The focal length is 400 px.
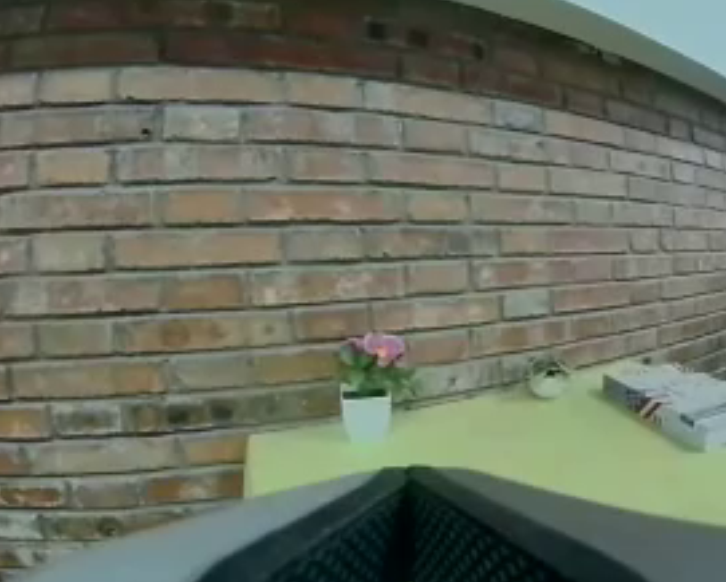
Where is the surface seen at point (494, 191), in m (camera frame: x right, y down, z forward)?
(0.228, -0.173, 0.667)

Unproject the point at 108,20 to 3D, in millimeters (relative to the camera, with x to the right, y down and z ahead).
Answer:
(-376, -388, 468)

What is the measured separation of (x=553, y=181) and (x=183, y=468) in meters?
0.80

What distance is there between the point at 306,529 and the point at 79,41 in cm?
68.4

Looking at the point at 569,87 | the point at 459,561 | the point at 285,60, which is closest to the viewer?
the point at 459,561

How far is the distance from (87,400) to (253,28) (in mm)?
590

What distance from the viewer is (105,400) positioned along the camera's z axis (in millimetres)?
514

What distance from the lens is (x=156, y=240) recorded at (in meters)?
0.52

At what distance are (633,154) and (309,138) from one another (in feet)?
2.36

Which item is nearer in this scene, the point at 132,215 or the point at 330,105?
the point at 132,215

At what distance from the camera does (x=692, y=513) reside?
1.001 feet

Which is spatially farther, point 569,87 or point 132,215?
point 569,87

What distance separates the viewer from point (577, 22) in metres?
0.58

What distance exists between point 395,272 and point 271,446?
1.033 feet

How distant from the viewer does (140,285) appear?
521 mm

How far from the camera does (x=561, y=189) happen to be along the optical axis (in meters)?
0.71

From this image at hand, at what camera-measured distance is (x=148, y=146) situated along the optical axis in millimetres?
509

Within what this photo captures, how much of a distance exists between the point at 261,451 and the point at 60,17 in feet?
2.26

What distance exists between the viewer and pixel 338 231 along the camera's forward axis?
0.59 m

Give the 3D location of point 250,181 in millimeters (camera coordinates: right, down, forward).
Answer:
(-161, -155, 554)

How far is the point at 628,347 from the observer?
2.625 ft

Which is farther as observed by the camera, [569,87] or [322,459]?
[569,87]

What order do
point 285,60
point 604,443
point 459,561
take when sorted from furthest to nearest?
point 285,60 > point 604,443 > point 459,561
